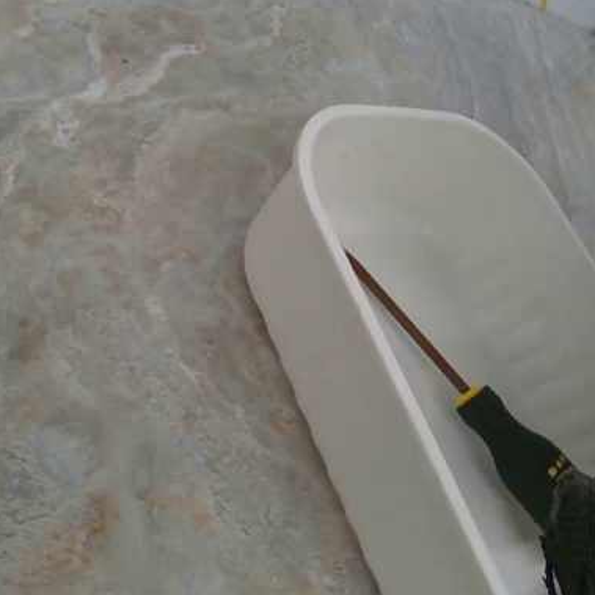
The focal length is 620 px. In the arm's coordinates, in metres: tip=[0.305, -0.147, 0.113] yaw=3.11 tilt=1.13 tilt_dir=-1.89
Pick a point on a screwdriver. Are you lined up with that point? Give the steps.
Screwdriver: pixel (529, 462)
Spot straight below the gripper: (58, 593)
Offset right in the image ≈ 0.179 m
Offset up in the image ≈ 0.056 m
Image right, in the arm's axes = (cos(yaw), sin(yaw)) = (cos(3.11), sin(3.11)) = (-1.000, 0.032)
Image up, in the arm's axes = (-sin(yaw), cos(yaw)) = (-0.032, -1.000)
Move = offset right × image right + offset up × image up = 0.179 × (-1.000, 0.032) + 0.056 × (-0.032, -1.000) = (-0.181, -0.050) m
New position = tip + move = (0.305, -0.147) + (-0.181, -0.050) = (0.124, -0.197) m
Length of the move = √((-0.181)² + (-0.050)²) = 0.188 m
Lined up (within 0.02 m)? 0.188 ≥ 0.02, so no
